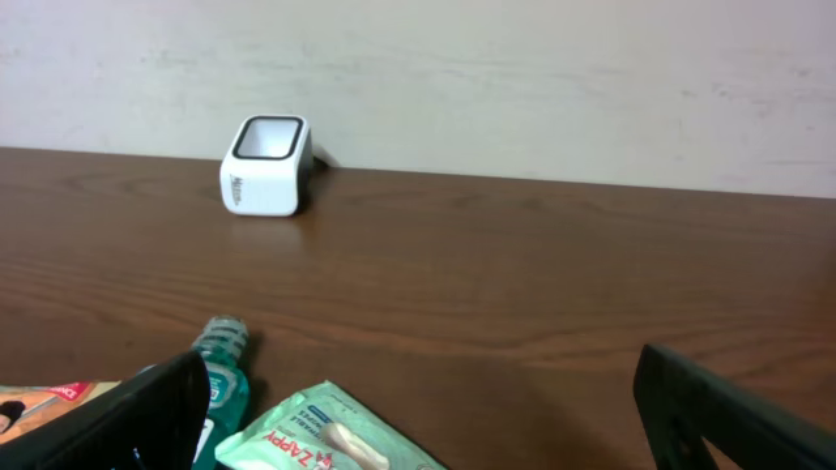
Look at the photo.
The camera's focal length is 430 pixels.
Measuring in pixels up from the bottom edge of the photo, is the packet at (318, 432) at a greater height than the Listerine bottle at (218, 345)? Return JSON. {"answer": "no"}
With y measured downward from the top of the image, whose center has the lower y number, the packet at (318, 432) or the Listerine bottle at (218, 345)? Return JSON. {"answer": "the Listerine bottle"}
